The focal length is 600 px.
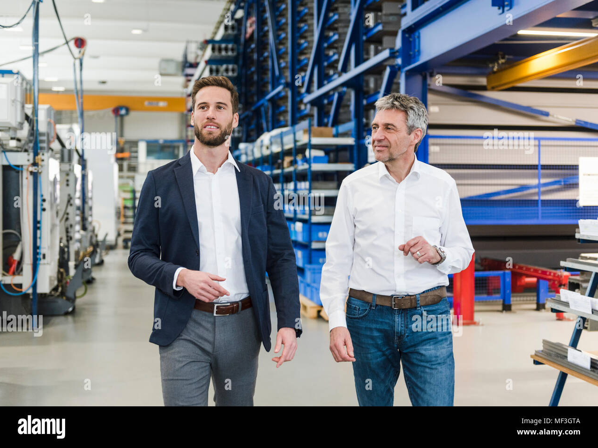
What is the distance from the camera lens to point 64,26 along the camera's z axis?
17.2 meters

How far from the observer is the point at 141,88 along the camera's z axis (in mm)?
28078

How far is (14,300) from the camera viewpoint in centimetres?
662

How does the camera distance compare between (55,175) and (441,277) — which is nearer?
(441,277)

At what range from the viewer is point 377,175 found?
2.35 m

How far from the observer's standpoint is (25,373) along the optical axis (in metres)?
4.94

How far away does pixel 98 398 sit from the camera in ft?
13.9

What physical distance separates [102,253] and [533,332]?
10.1 m

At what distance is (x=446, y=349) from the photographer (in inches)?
87.9

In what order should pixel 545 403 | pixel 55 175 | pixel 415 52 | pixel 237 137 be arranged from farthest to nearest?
pixel 237 137 → pixel 55 175 → pixel 415 52 → pixel 545 403

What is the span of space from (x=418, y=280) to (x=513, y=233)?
7.05 m

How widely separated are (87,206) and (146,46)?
34.6 ft

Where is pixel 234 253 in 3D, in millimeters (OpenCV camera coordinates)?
(-223, 102, 2078)

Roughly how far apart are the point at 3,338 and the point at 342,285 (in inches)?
201

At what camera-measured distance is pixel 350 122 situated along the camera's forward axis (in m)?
7.96

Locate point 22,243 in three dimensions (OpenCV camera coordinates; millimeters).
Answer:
(-3018, 210, 6570)

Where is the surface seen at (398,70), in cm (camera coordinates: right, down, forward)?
(106, -163, 641)

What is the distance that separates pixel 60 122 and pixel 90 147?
1035 centimetres

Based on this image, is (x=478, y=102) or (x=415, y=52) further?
(x=478, y=102)

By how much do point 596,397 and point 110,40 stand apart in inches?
747

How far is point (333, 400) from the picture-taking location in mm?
4113

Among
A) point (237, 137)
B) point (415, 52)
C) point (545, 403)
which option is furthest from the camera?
point (237, 137)

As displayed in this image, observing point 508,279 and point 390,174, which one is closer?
point 390,174
